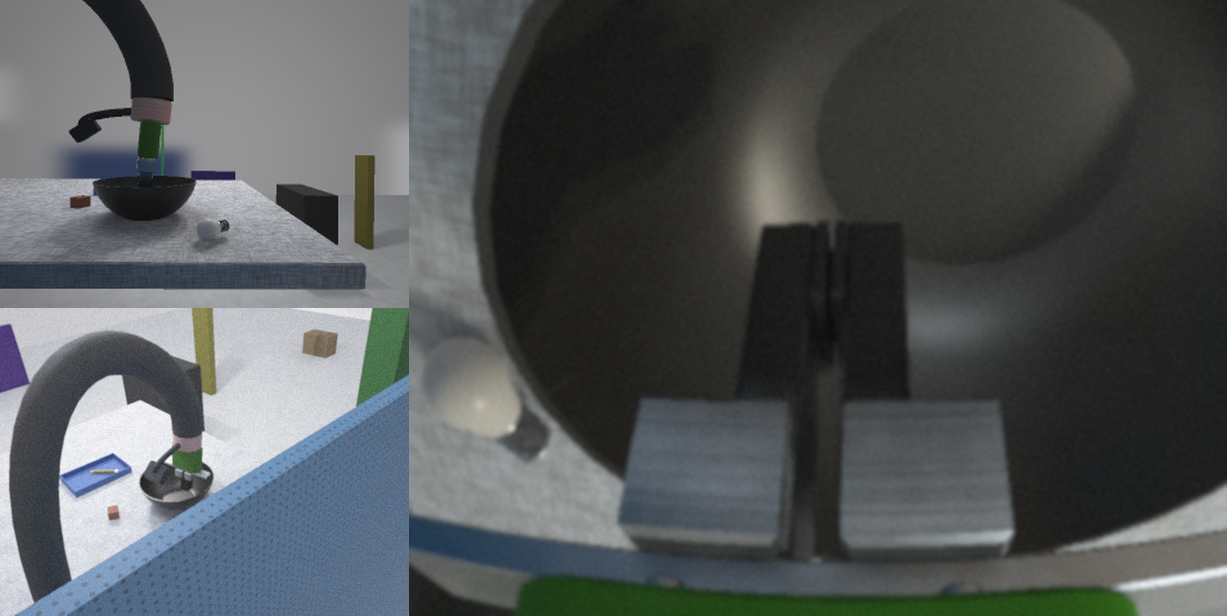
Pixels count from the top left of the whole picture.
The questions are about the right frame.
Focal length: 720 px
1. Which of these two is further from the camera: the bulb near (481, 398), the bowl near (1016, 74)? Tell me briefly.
The bulb is deeper.
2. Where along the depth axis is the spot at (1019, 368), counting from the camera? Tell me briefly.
I'd say 20.1cm.
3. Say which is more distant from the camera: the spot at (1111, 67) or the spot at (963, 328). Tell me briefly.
The spot at (963, 328) is farther.
